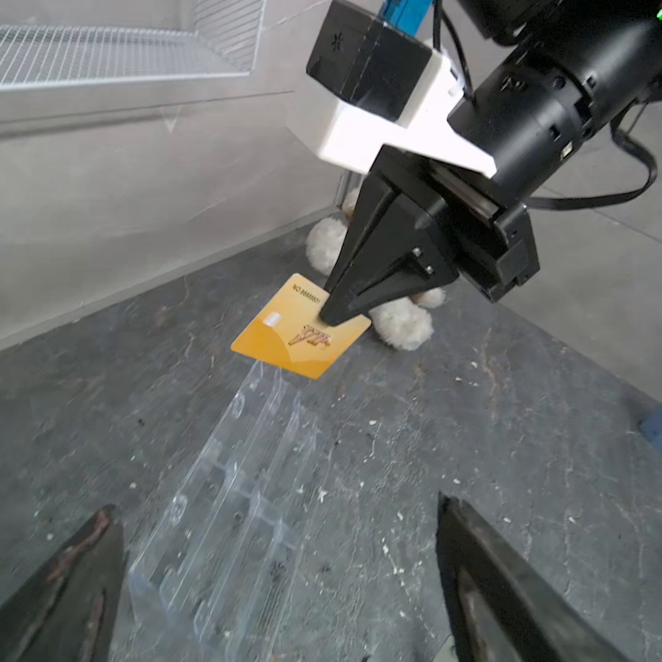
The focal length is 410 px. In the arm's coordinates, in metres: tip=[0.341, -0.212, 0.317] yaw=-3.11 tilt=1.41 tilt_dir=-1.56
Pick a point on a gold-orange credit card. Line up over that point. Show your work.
Gold-orange credit card: pixel (294, 340)
Spot straight below the gripper: below the picture
Offset right in the picture ≈ 0.016 m
Offset up in the picture ≈ 0.137 m
Picture right, in the arm's axes = (cos(yaw), sin(yaw)) = (cos(-3.11), sin(-3.11)) = (-1.000, -0.032)
Picture up, in the arm's axes = (-sin(yaw), cos(yaw)) = (0.032, -1.000)
Move = offset right × picture right + offset up × picture up = 0.016 × (-1.000, -0.032) + 0.137 × (0.032, -1.000) = (-0.012, -0.138) m
Target = tip + move = (0.341, -0.212) + (-0.012, -0.138) = (0.329, -0.350) m
Distance to move = √((-0.012)² + (-0.138)²) = 0.139 m
Lined up to begin with (within 0.02 m)? 0.139 ≥ 0.02, so no
